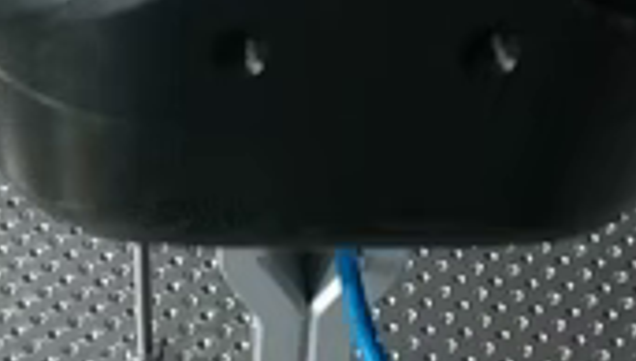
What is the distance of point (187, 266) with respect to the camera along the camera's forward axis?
63.5 centimetres

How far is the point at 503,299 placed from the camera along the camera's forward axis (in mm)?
636

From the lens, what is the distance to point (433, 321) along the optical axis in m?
0.62

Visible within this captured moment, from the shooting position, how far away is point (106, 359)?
0.58 meters

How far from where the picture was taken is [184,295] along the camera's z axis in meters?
0.61

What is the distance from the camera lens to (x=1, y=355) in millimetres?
571

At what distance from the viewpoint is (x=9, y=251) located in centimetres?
62.9
